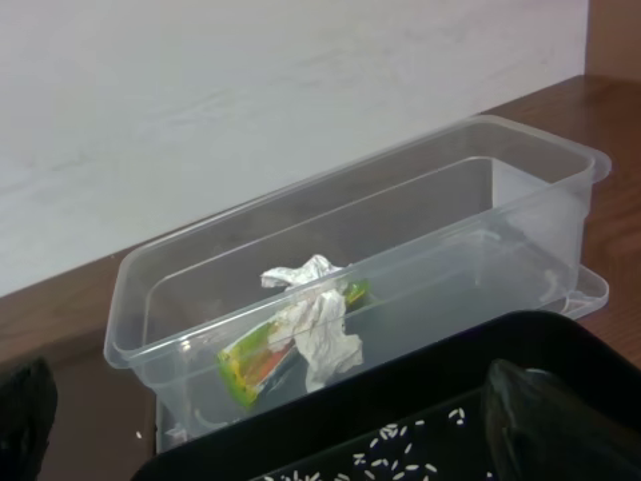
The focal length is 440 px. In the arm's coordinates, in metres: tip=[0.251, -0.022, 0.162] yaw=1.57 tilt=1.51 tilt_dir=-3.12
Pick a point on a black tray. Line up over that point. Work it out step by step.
Black tray: pixel (313, 432)
Where the gripper would land: below the picture
Gap right in the picture ~ -0.026 m
Gap up in the picture ~ 0.106 m
Picture right, in the arm's axes = (cos(yaw), sin(yaw)) = (cos(1.57), sin(1.57)) = (0.001, 1.000)
Picture up, in the arm's axes = (-sin(yaw), cos(yaw)) = (-1.000, 0.001)
Move = gap right * picture right + gap up * picture up = -0.026 * (0.001, 1.000) + 0.106 * (-1.000, 0.001) = (-0.106, -0.026) m
Target = tip + move = (0.251, -0.022) + (-0.106, -0.026) = (0.145, -0.048) m
Distance to move = sqrt((-0.106)**2 + (-0.026)**2) = 0.109 m
Lined up before the move (within 0.02 m)? 0.109 >= 0.02, so no
